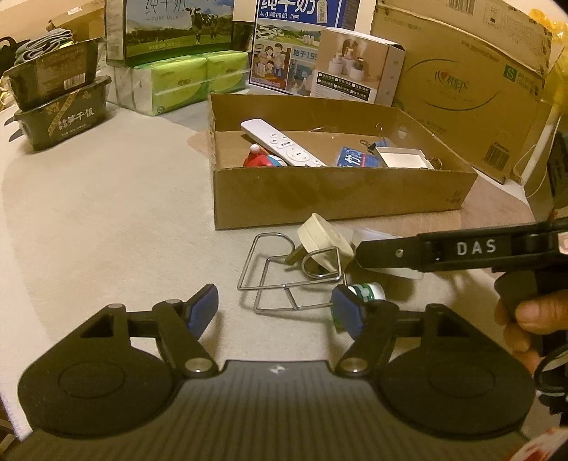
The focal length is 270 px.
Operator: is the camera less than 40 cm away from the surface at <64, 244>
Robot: Yes
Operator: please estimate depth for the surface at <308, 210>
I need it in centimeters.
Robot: ~24.1 cm
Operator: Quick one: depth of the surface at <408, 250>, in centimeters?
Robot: ~14.2 cm
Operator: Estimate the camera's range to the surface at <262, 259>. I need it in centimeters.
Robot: ~21.8 cm
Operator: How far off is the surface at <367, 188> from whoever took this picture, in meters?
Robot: ~0.238 m
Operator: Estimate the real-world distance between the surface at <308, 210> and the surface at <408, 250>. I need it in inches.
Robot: ~4.5 in
